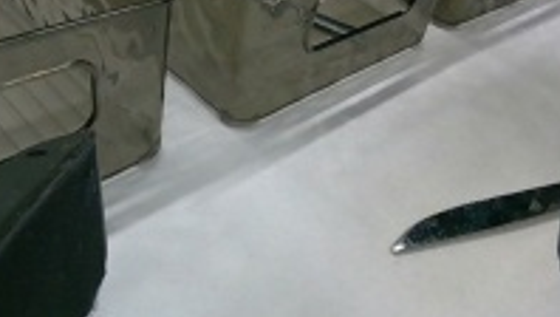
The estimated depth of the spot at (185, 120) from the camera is 28 cm.
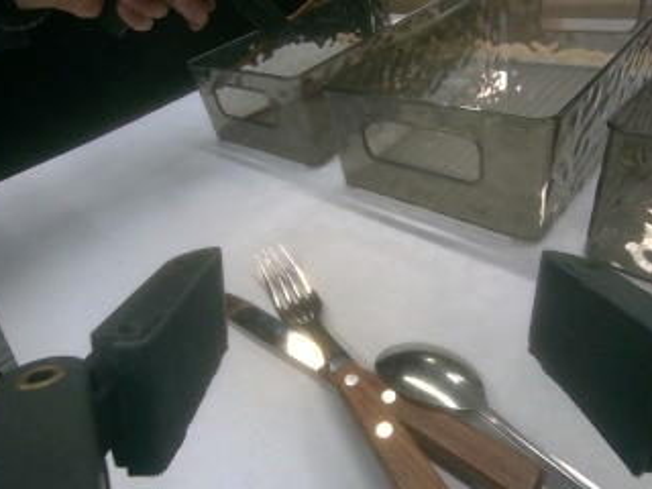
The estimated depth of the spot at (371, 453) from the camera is 18 cm.
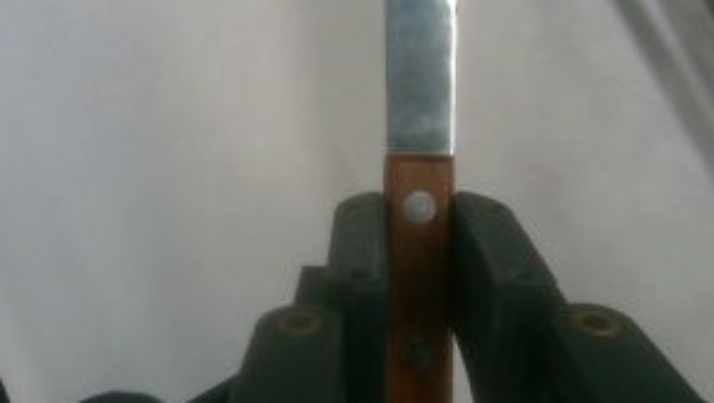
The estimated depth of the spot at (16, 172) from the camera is 16 cm.
